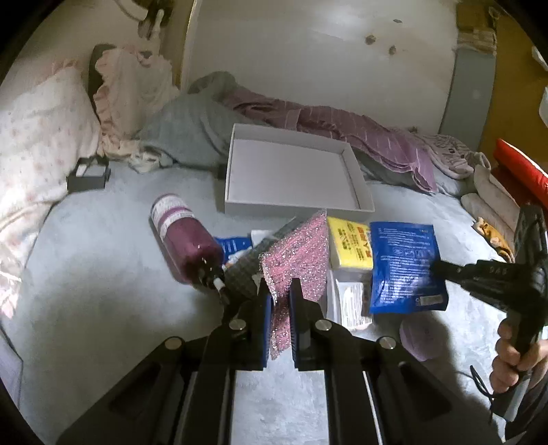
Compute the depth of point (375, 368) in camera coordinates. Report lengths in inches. About 2.4 in
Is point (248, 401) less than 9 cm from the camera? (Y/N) N
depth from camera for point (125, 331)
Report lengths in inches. About 6.0 in
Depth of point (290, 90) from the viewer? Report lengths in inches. About 41.9 in
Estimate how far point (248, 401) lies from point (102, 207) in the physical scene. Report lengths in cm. About 38.6 cm
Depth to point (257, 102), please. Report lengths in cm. About 69.2 cm
